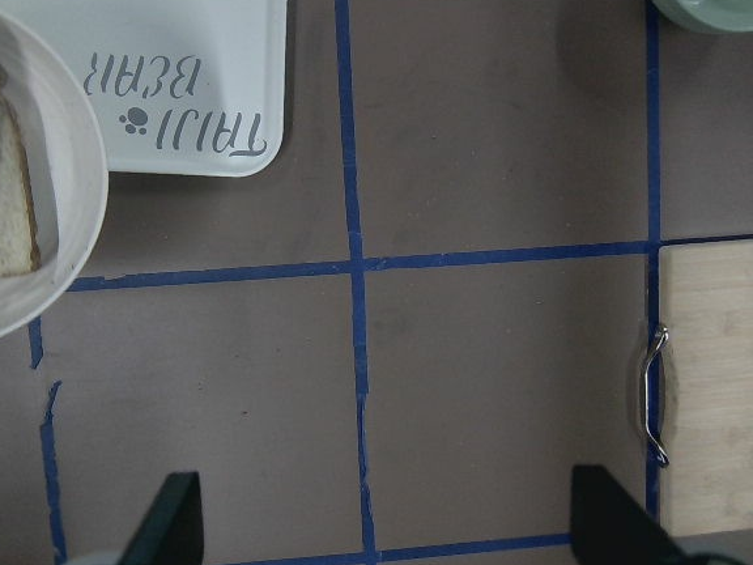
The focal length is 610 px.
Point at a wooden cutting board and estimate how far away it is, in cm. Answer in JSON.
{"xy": [705, 276], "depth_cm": 47.0}
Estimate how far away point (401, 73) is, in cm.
45.0
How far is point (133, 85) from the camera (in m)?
0.44
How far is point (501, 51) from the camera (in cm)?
45.2
